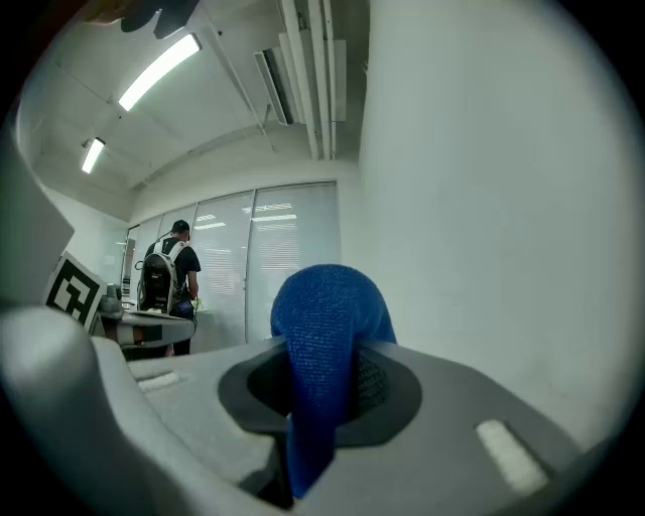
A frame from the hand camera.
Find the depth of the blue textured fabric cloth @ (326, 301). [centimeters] Roughly 8.5 cm.
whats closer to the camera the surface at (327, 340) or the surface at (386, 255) The surface at (327, 340).
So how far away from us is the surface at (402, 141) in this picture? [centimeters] Roughly 54.9 cm.
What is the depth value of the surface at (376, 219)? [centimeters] Roughly 116.4 cm.
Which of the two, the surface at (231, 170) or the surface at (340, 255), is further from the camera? The surface at (231, 170).
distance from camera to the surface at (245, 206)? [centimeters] Roughly 181.7 cm.
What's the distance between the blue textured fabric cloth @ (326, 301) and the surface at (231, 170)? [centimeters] Roughly 274.0 cm.
